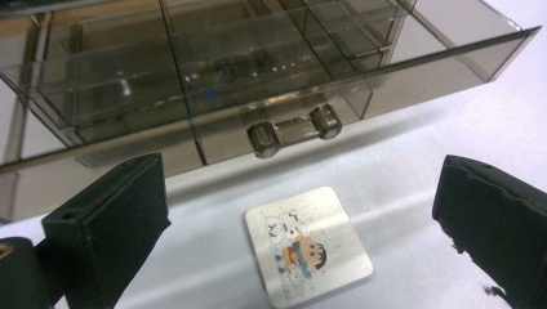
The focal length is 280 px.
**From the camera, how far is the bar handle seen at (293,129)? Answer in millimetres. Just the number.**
105

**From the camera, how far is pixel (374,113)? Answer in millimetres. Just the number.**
129

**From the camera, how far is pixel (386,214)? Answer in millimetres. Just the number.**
171

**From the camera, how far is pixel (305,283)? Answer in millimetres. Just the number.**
144

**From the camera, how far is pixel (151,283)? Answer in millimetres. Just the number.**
149

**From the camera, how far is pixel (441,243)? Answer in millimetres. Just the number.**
160

